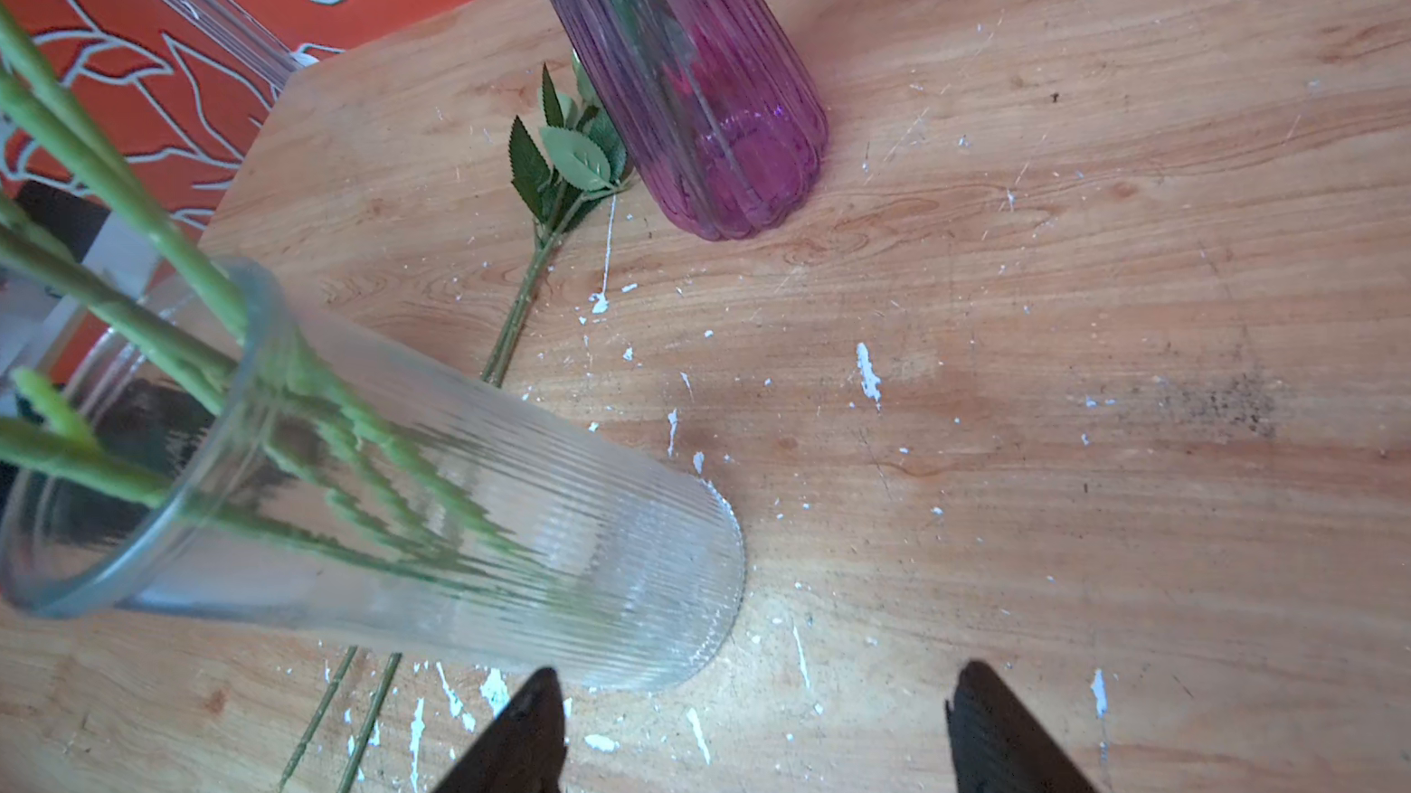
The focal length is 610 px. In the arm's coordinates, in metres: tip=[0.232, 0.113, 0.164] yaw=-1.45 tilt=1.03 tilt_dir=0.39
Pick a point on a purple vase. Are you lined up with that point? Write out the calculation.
Purple vase: pixel (695, 69)
Going straight down, the gripper lands at: (929, 698)
Offset right in the image: about -0.052 m
Offset up in the image: about 0.226 m
Image right, in the arm's axes = (cos(yaw), sin(yaw)) = (cos(-1.45), sin(-1.45)) = (0.121, -0.993)
Image up, in the arm's axes = (-sin(yaw), cos(yaw)) = (0.993, 0.121)
Move = offset right * image right + offset up * image up = -0.052 * (0.121, -0.993) + 0.226 * (0.993, 0.121) = (0.218, 0.079) m
Goal = tip + move = (0.232, 0.113) + (0.218, 0.079) = (0.450, 0.192) m
Length of the move = sqrt(0.218^2 + 0.079^2) = 0.232 m
Lined up (within 0.02 m)? 0.232 >= 0.02, so no
